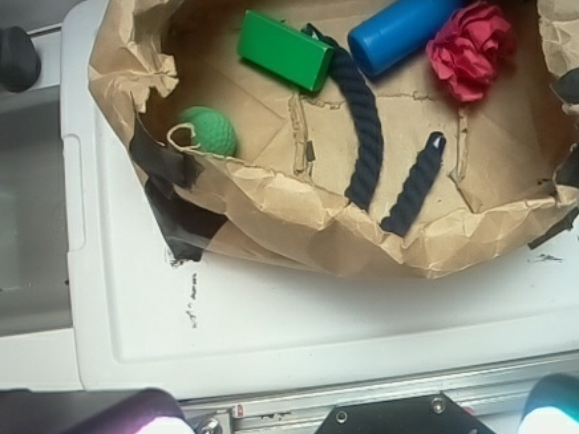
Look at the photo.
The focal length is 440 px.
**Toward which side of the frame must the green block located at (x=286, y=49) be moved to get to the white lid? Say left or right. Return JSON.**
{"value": "right"}

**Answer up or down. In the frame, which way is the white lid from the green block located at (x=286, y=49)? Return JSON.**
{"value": "down"}

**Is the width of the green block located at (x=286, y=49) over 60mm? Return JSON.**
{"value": false}

